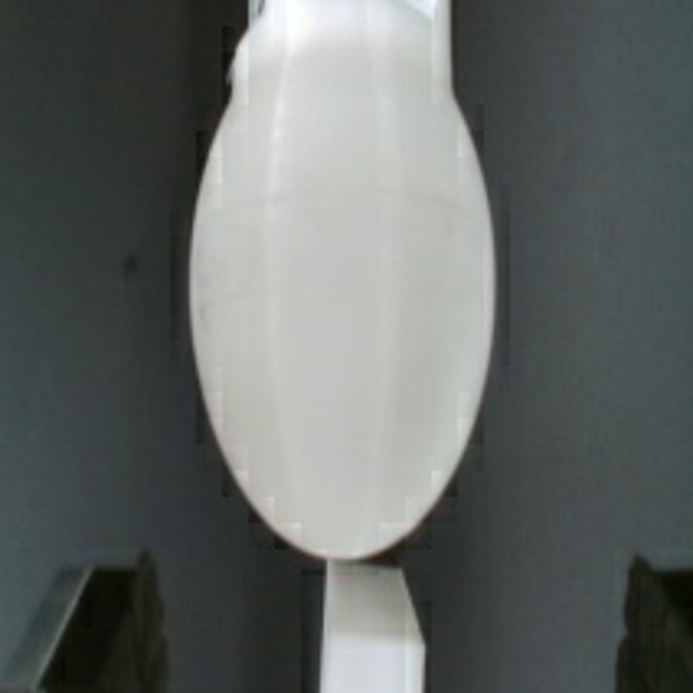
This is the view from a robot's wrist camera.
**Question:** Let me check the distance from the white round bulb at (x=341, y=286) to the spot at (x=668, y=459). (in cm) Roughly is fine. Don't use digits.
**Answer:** Eleven centimetres

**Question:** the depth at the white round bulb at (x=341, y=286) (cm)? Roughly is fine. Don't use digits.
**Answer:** Eight centimetres

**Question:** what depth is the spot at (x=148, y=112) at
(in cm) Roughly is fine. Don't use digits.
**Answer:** Thirteen centimetres

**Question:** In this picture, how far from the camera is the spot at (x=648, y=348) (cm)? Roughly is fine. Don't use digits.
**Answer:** Fourteen centimetres

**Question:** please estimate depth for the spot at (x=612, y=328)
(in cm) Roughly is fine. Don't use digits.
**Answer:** Fourteen centimetres

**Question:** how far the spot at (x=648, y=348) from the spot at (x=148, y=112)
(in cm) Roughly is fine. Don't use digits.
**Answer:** Fourteen centimetres

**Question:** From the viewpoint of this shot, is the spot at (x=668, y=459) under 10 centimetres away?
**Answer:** No

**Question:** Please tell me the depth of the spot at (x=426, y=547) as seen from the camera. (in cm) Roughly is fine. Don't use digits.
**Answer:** Fourteen centimetres

